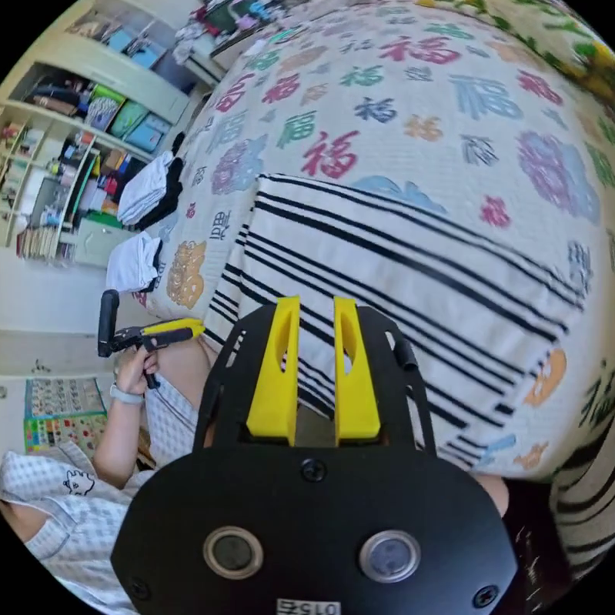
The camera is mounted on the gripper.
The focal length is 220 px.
The surface at (259, 245) sits 12.3 inches from the camera.
The estimated distance from the surface at (441, 208) to the surface at (501, 324) is 5.9 inches.
The actual distance between the surface at (269, 253) and the surface at (427, 258) is close to 8.3 inches.
In camera coordinates, the surface at (489, 237) has a depth of 7.4 inches.
